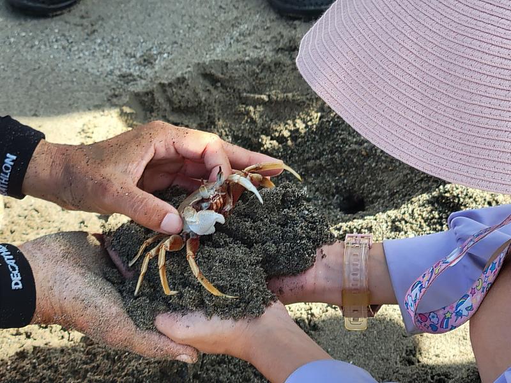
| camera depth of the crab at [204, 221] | 50cm |
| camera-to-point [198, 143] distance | 52cm |
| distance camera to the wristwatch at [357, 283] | 52cm |
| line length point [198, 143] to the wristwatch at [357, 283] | 14cm |
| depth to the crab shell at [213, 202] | 52cm |
